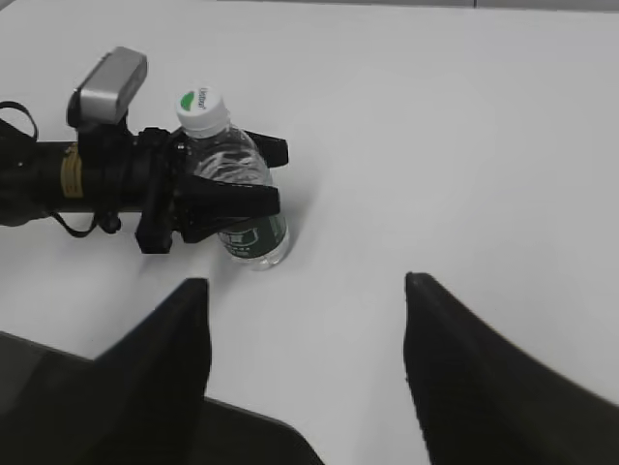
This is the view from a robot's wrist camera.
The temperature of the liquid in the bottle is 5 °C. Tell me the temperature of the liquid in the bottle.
The liquid in the bottle is at 5 °C.
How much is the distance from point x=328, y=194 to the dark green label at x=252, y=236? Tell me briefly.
Around 12.8 centimetres.
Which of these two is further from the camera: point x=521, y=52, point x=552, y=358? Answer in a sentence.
Point x=521, y=52 is deeper.
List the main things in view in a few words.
Robotic hand, bottle, white surface, dark gripper fingers
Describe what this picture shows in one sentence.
A black robotic hand reaches in from the left around a clear bottle with a white cap on a white surface, with blurry dark gripper fingers in the foreground.
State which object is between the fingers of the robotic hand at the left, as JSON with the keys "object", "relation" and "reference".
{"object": "clear bottle", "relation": "between", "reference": "fingers of the robotic hand"}
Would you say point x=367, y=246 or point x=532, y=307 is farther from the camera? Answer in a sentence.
The more distant is point x=367, y=246.
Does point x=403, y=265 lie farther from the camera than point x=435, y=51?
no
